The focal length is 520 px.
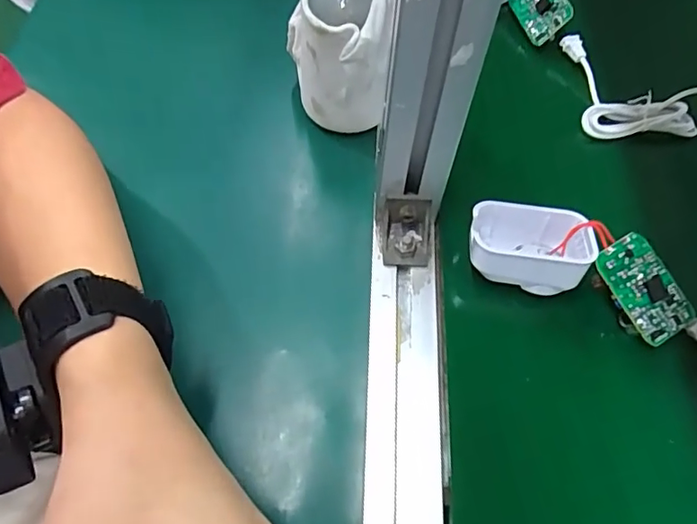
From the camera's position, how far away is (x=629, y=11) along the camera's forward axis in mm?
585

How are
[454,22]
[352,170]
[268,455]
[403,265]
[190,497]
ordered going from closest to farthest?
[190,497] < [454,22] < [268,455] < [403,265] < [352,170]

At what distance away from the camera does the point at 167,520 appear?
159mm

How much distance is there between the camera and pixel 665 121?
0.385m

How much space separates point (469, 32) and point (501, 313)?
0.633 ft

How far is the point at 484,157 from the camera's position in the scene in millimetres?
520

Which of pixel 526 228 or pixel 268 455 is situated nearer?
pixel 268 455

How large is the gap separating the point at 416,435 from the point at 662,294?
16.7 centimetres

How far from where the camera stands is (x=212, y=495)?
0.167 m

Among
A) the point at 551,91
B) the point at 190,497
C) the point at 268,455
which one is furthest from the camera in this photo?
the point at 551,91

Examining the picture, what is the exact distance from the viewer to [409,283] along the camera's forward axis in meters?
0.325

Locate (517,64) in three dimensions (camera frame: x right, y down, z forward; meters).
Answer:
(0.154, -0.179, 0.469)

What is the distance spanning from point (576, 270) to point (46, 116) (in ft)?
1.013

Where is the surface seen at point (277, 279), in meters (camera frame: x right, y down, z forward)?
(-0.045, 0.011, 0.331)

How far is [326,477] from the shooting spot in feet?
0.887

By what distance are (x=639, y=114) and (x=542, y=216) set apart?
0.141m

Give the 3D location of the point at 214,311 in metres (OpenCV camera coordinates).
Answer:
(-0.082, 0.030, 0.322)

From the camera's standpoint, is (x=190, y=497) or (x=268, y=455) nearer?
(x=190, y=497)

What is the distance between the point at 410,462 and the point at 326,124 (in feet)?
0.744

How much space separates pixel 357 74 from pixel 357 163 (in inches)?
2.49

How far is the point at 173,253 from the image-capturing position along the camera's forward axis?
1.101 ft

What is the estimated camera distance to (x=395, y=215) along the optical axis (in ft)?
1.073

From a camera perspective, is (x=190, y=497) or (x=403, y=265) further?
(x=403, y=265)
